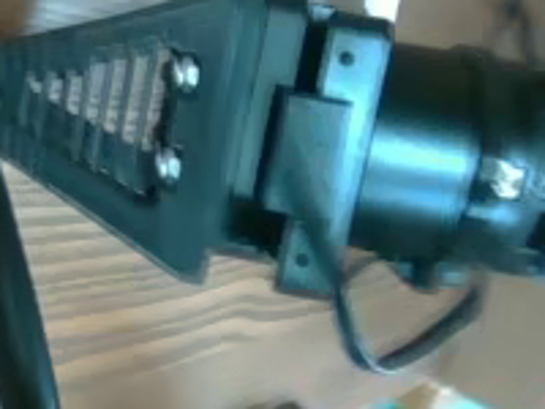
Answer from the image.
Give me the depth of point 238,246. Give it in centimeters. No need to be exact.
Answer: 21
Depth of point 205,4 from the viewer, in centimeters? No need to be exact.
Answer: 19
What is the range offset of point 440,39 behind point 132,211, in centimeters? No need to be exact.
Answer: 39
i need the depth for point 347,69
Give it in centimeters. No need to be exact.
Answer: 20
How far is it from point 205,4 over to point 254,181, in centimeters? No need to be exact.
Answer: 4
